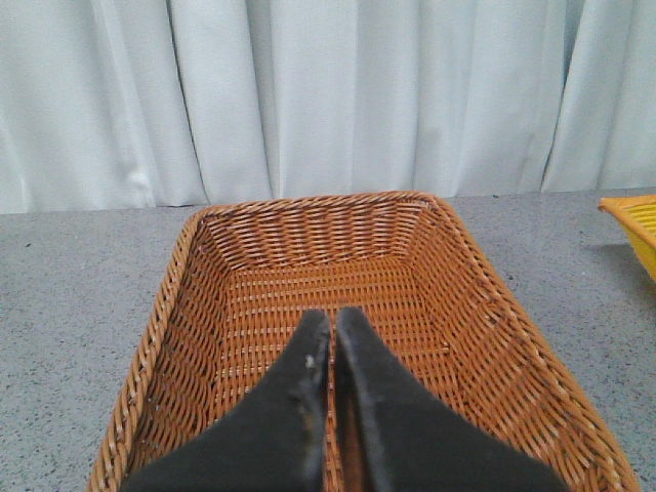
Operator: Find which of the surface at (449,31) and the surface at (372,264) lies farther from the camera.
Robot: the surface at (449,31)
Operator: How far back from the lens is the surface at (474,355) in cm?
Robot: about 34.0 centimeters
Operator: how far apart the surface at (449,31) and the surface at (372,264)
(Unit: cm)
Robot: about 28.4 centimeters
Operator: At what distance from the camera does the surface at (157,219) appear in cm?
Robot: about 60.8 centimeters
Operator: hey which is further back, the surface at (90,432) or the surface at (636,271)
Robot: the surface at (636,271)
